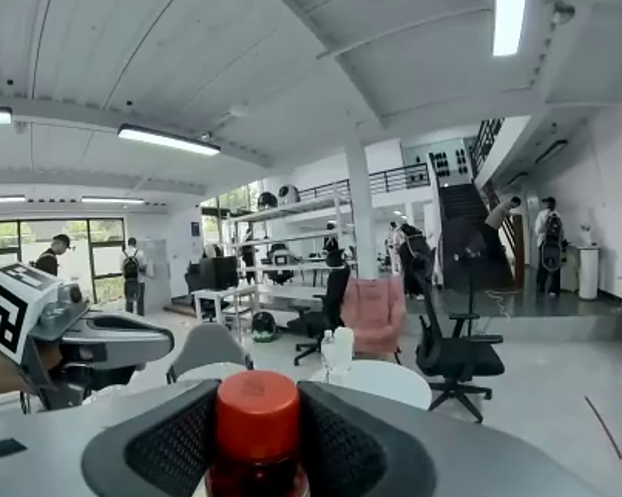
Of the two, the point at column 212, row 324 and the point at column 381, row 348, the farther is the point at column 381, row 348.
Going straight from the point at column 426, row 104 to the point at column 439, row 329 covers 2.68 m.
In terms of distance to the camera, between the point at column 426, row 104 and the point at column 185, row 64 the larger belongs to the point at column 426, row 104.
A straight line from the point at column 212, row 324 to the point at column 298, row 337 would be 1.94 m long.
